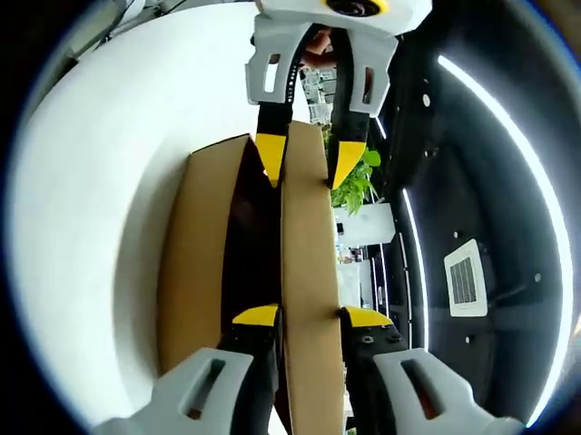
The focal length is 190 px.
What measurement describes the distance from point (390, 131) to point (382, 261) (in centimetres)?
358.0

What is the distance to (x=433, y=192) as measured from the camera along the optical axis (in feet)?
9.968

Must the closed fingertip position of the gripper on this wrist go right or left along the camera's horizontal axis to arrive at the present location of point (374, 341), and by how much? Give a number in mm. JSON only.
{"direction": "right", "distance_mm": 19}

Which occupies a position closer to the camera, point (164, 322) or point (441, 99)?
point (164, 322)

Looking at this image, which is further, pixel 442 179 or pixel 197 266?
pixel 442 179

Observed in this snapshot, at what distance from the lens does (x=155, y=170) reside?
15.3 cm

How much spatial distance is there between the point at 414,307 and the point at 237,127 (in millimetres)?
4910

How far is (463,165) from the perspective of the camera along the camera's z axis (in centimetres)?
204.1

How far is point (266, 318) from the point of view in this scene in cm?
8.9

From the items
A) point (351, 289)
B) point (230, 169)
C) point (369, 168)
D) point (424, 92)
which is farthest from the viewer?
point (424, 92)

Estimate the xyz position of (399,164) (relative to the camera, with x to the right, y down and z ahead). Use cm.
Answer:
(246.6, -142.7, 430.2)

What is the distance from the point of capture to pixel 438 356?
217.8cm

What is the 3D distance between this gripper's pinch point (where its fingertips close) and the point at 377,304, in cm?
570.0

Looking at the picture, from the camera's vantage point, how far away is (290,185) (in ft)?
0.496

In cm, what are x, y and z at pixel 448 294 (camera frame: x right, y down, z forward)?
(234.4, 120.6, 224.2)

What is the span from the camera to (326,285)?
123mm

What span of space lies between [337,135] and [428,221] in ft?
13.155

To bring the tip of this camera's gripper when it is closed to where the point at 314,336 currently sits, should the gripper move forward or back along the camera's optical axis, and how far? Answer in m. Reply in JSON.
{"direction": "back", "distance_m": 0.021}

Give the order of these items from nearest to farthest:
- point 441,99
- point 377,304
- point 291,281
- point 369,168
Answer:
1. point 291,281
2. point 369,168
3. point 441,99
4. point 377,304

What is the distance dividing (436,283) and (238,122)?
3964mm

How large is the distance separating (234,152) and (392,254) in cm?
534.0

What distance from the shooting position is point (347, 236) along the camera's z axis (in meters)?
5.126

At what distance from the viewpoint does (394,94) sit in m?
3.716

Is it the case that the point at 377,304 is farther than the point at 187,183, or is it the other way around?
the point at 377,304

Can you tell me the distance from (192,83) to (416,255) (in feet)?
15.373

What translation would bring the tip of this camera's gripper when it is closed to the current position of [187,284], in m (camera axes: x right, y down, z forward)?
(-0.109, -0.001, 0.006)

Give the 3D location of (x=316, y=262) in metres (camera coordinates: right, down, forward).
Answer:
(0.009, 0.029, 0.129)
